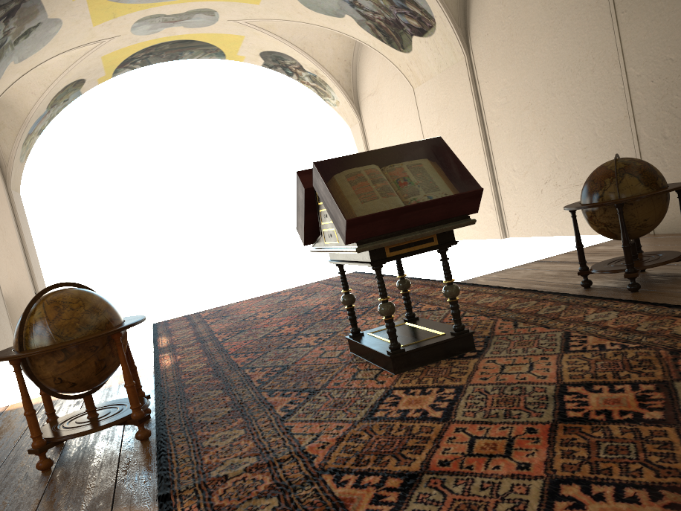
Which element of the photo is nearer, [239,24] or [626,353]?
[626,353]

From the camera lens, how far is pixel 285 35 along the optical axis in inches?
787

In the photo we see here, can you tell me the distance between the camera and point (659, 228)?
34.3 ft

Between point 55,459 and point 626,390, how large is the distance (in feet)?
14.9

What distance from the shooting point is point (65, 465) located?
5.30 m

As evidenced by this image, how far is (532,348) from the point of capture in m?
5.53

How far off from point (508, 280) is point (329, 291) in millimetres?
4059

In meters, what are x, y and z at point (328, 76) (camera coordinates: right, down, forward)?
(-0.37, -5.78, 21.60)

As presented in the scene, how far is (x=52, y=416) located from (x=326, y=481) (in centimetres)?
340

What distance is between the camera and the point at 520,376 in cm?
485

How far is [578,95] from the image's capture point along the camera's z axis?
38.5 feet

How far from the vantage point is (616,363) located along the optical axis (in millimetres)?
4655

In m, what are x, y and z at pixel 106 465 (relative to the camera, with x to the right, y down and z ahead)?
(-1.81, 1.62, 5.08)

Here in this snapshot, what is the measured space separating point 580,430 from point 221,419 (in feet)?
9.98

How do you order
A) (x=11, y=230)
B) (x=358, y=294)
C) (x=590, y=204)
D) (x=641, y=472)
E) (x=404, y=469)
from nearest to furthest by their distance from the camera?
(x=641, y=472)
(x=404, y=469)
(x=590, y=204)
(x=358, y=294)
(x=11, y=230)

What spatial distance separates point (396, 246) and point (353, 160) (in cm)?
86

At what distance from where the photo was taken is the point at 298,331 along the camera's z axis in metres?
8.94

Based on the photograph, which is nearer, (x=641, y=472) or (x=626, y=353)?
(x=641, y=472)

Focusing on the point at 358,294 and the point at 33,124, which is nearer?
the point at 358,294

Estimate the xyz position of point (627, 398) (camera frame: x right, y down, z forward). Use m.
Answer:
(1.75, 0.87, 3.97)

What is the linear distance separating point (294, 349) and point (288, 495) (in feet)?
13.4

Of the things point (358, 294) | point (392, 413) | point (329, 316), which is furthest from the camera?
point (358, 294)

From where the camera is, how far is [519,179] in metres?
14.2
